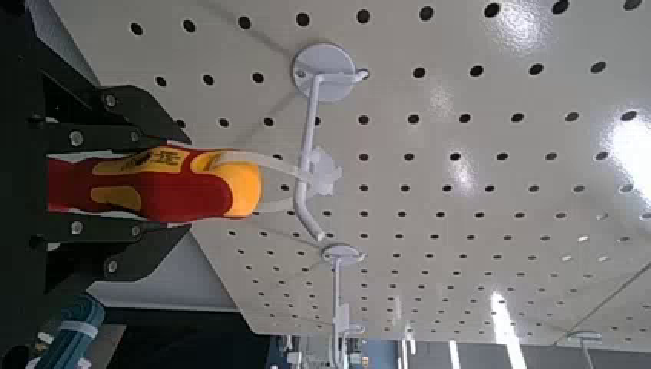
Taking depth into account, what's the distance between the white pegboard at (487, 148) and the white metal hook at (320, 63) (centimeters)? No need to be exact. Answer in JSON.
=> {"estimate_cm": 11}
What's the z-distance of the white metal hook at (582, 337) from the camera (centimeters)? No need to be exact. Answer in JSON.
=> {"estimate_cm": 40}
